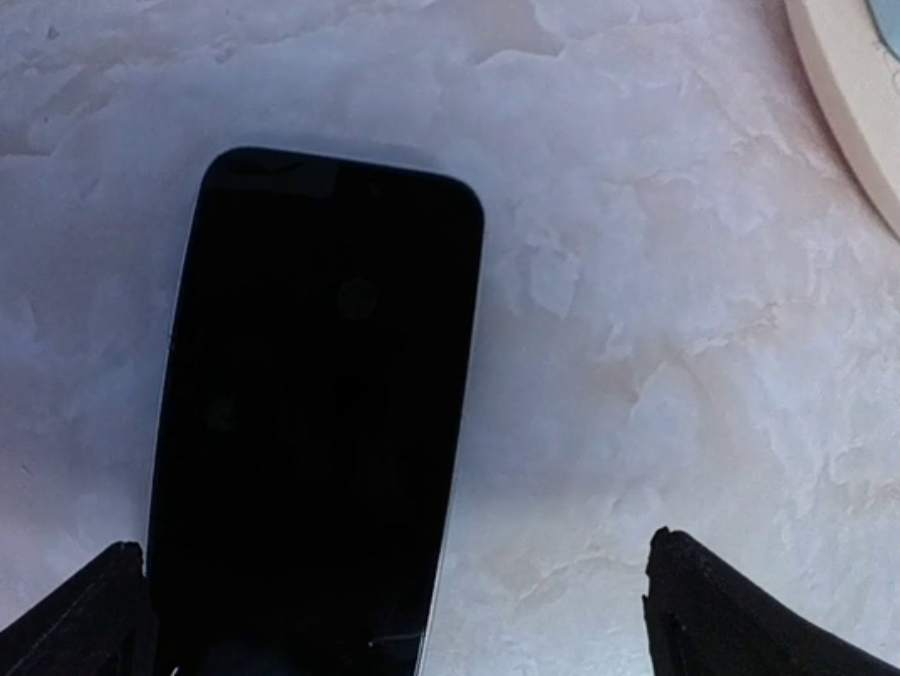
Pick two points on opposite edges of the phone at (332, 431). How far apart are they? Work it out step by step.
True span ≈ 6.9 cm
Endpoints: (161, 408), (455, 448)
Apparent span = √((455 - 161)² + (448 - 408)²) = 297 px
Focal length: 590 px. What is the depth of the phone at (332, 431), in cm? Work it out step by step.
Distance from the camera = focal length · true span / apparent span = 590 · 6.9 / 297 = 13.7 cm
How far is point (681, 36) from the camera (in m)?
0.17
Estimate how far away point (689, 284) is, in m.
0.16
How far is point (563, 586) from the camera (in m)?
0.14
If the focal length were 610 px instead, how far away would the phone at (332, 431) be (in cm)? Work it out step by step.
Distance from the camera = focal length · true span / apparent span = 610 · 6.9 / 297 = 14.2 cm
